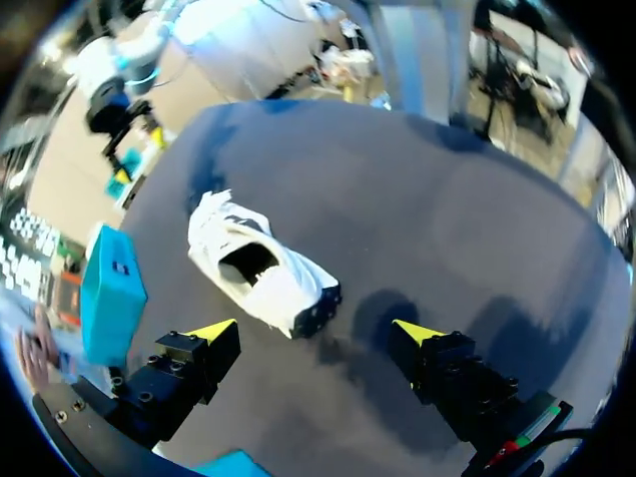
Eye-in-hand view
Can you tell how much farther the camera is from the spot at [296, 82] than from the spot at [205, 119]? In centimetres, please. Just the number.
145.9
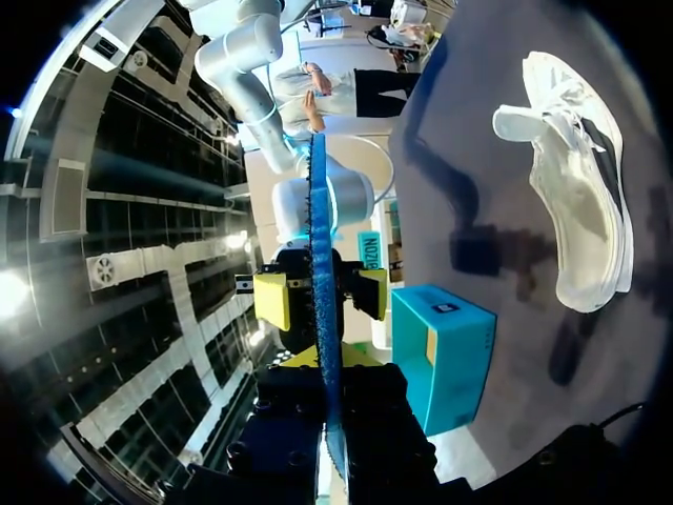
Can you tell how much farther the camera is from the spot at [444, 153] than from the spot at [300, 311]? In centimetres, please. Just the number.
26.7
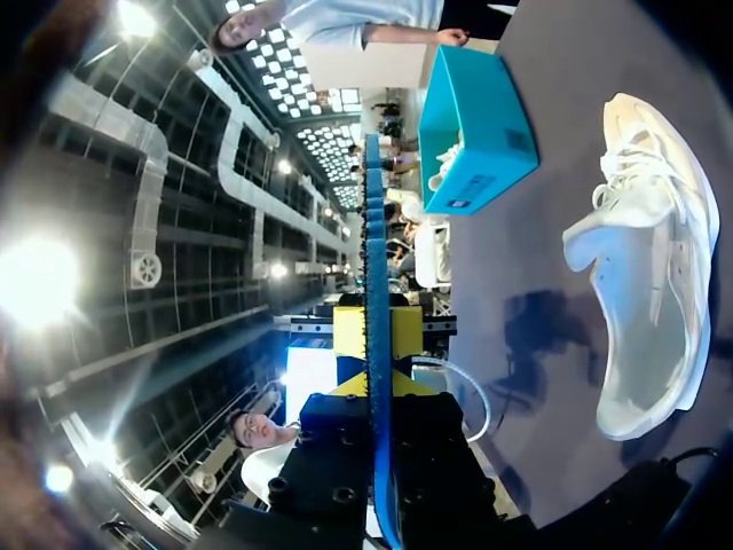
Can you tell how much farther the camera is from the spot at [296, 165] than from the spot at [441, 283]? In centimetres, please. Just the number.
571.7
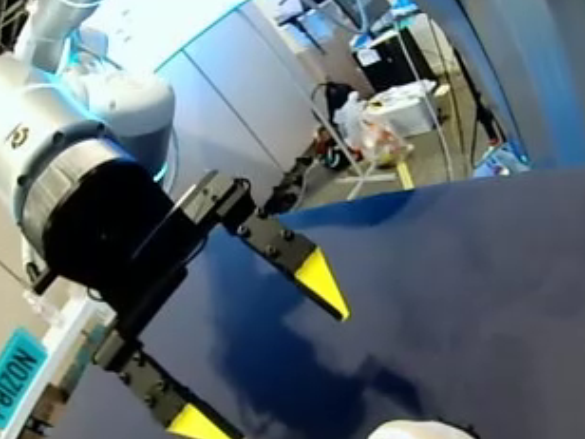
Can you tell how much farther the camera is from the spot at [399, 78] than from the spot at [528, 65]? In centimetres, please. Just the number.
188.4
